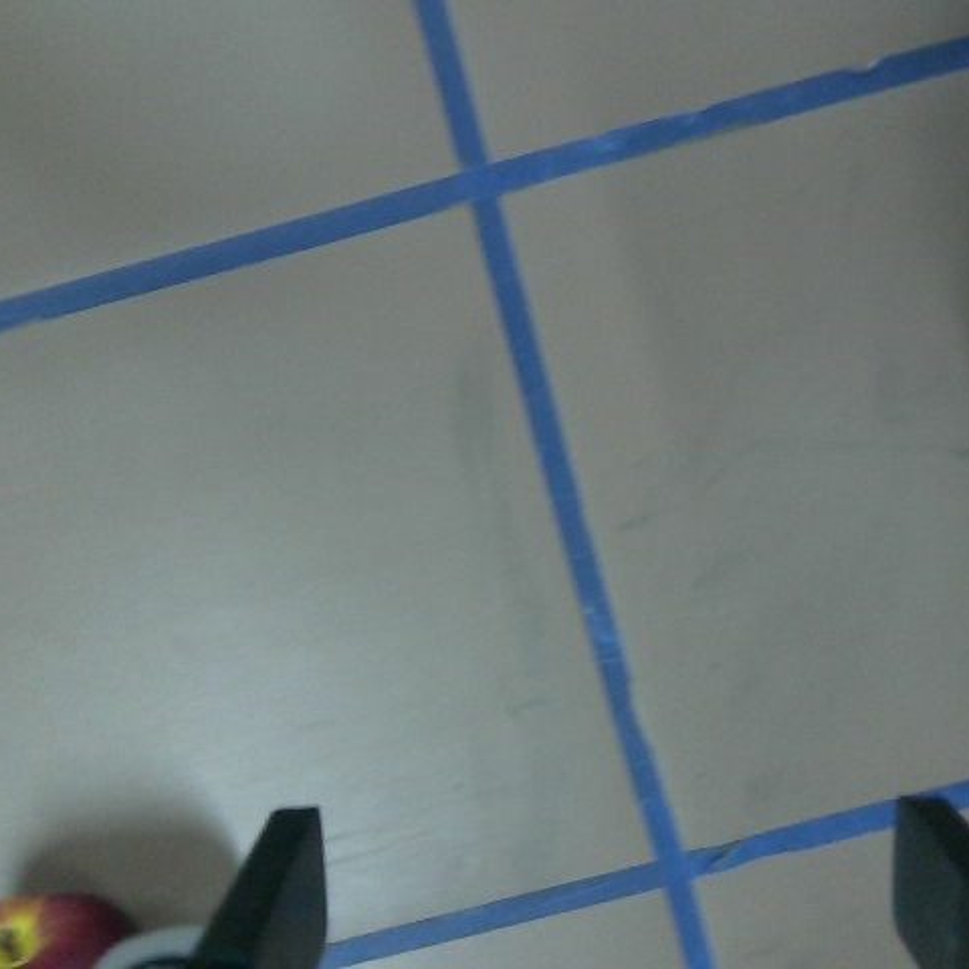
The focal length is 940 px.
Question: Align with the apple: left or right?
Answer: Left

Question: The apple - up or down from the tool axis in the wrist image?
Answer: Down

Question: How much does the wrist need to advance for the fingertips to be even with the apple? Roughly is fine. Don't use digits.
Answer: Thirteen centimetres

